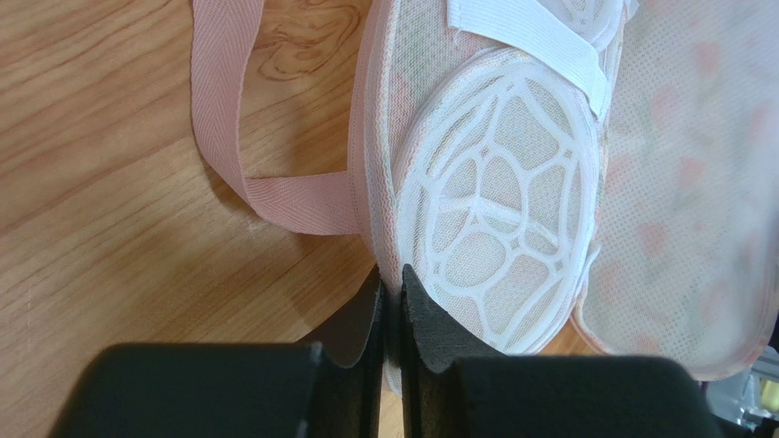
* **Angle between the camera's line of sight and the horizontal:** 54°
